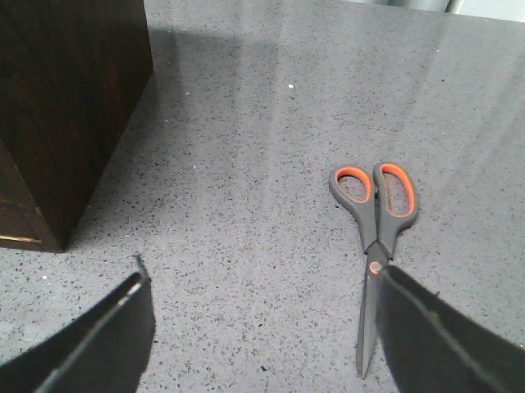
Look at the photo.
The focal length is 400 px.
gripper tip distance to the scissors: 9 inches
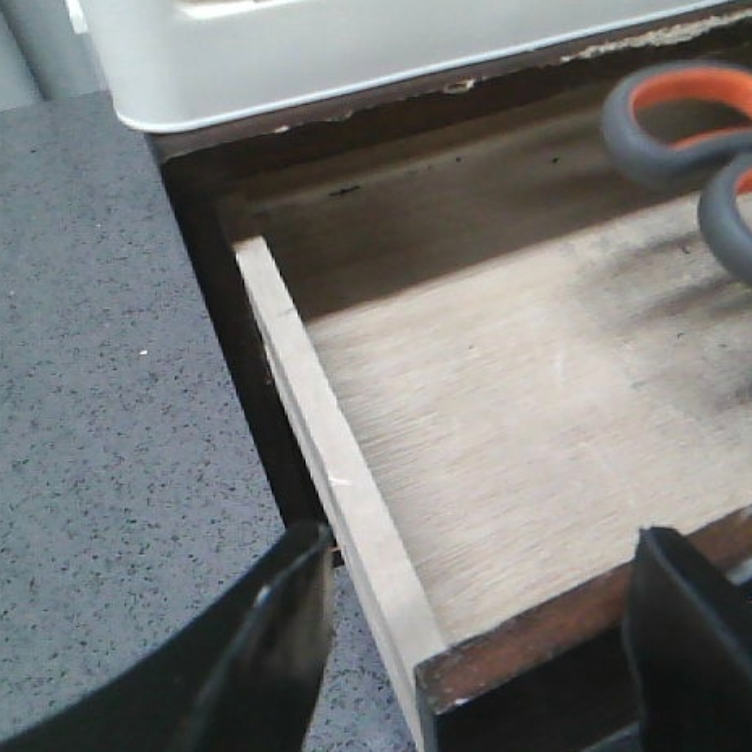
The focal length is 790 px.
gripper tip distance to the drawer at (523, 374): 6 inches
